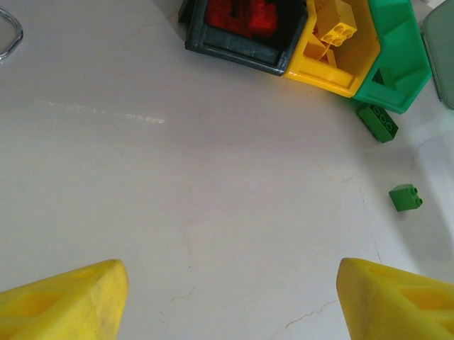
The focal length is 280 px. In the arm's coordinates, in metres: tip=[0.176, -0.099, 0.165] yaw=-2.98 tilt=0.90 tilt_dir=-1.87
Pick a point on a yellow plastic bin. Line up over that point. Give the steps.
Yellow plastic bin: at (341, 76)
Spot straight below the gripper: (137, 267)
Gap right in the image ≈ 0.223 m
Gap up in the image ≈ 0.228 m
Image right, in the arm's axes = (cos(yaw), sin(yaw)) = (cos(-2.98), sin(-2.98)) = (-0.987, -0.161)
Image up, in the arm's axes = (-sin(yaw), cos(yaw)) = (0.161, -0.987)
Move = gap right · image right + gap up · image up = 0.223 · (-0.987, -0.161) + 0.228 · (0.161, -0.987) = (-0.183, -0.261) m
Goal = tip + move = (0.176, -0.099) + (-0.183, -0.261) = (-0.007, -0.360) m
Distance to move = √((-0.183)² + (-0.261)²) = 0.319 m
Lined up already (within 0.02 m)? 0.319 ≥ 0.02, so no
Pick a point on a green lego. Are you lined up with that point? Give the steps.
Green lego: at (404, 196)
Spot straight below the gripper: (137, 267)
Gap right in the image ≈ 0.356 m
Gap up in the image ≈ 0.090 m
Image right, in the arm's axes = (cos(yaw), sin(yaw)) = (cos(-2.98), sin(-2.98)) = (-0.987, -0.161)
Image up, in the arm's axes = (-sin(yaw), cos(yaw)) = (0.161, -0.987)
Move = gap right · image right + gap up · image up = 0.356 · (-0.987, -0.161) + 0.090 · (0.161, -0.987) = (-0.337, -0.146) m
Goal = tip + move = (0.176, -0.099) + (-0.337, -0.146) = (-0.161, -0.245) m
Distance to move = √((-0.337)² + (-0.146)²) = 0.367 m
Lined up (within 0.02 m)? 0.367 ≥ 0.02, so no
